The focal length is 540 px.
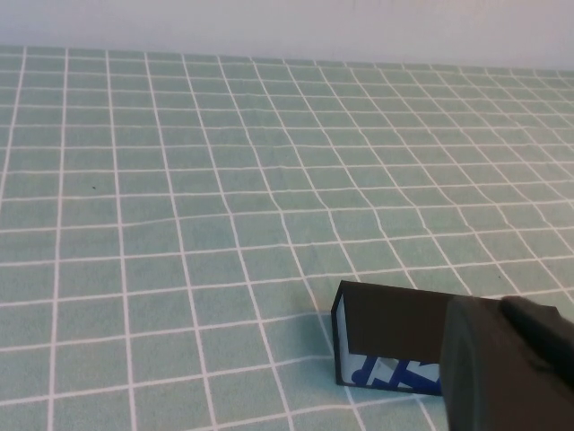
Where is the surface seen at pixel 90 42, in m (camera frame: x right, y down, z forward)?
(-0.244, -0.229, 0.691)

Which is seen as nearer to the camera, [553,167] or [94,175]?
[94,175]

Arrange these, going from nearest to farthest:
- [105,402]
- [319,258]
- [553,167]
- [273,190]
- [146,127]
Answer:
[105,402]
[319,258]
[273,190]
[146,127]
[553,167]

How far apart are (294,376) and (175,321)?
0.095 meters

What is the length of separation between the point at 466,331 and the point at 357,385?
0.289 metres

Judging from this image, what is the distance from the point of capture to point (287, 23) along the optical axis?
747mm

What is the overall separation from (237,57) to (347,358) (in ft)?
1.700

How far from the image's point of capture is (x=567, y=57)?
91.8 centimetres

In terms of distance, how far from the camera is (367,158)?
0.609m

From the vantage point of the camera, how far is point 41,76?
0.625 m

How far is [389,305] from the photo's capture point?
0.381 meters

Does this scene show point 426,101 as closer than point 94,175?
No

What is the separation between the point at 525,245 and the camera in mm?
531

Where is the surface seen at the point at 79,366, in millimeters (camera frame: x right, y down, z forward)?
(-132, 93, 354)

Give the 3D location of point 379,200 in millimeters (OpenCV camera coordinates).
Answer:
(98, -23, 550)

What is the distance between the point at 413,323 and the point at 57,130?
1.307ft

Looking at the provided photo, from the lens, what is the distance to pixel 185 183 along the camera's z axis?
0.519 m

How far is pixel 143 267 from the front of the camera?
16.90 inches

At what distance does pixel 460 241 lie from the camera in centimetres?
51.8

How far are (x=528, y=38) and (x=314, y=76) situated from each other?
38.3 cm

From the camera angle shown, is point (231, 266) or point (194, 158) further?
point (194, 158)

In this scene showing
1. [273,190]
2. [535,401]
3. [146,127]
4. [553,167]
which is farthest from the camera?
[553,167]

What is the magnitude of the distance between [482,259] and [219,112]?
0.330 m
